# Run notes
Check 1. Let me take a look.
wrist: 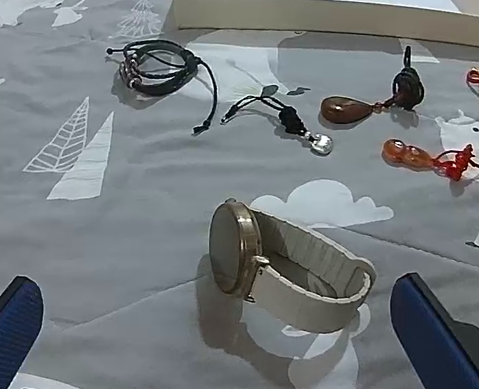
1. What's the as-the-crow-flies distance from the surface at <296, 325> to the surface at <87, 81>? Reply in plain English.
It's about 10.0 inches.
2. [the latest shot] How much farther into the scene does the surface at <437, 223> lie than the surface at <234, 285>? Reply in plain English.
Roughly 1.6 inches farther from the camera.
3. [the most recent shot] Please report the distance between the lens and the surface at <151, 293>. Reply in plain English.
The camera is 7.9 inches from the surface at <151, 293>.
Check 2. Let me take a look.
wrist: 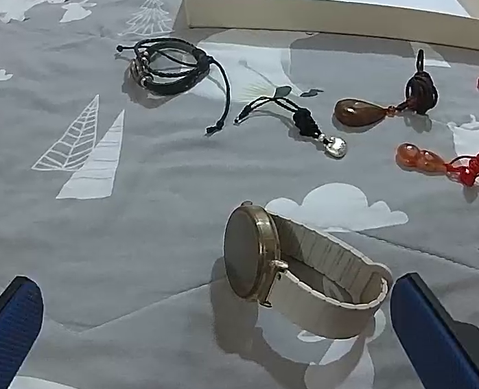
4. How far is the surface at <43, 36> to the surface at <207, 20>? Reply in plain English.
Straight line: 6.5 inches.
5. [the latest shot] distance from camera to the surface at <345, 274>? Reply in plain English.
Maybe 7.9 inches.
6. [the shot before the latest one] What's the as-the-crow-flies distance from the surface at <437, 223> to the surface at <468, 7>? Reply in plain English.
About 12.7 inches apart.
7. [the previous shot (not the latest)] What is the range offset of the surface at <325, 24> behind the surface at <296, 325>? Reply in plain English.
My estimate is 7.4 inches.
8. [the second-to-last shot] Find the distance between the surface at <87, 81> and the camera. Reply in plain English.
12.6 inches or so.
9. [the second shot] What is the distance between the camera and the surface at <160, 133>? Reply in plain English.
The depth is 10.8 inches.
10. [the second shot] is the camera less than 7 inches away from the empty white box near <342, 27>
No
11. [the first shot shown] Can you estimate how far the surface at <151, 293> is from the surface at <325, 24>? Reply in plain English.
Straight line: 11.3 inches.
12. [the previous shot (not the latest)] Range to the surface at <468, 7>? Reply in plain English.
Around 15.8 inches.
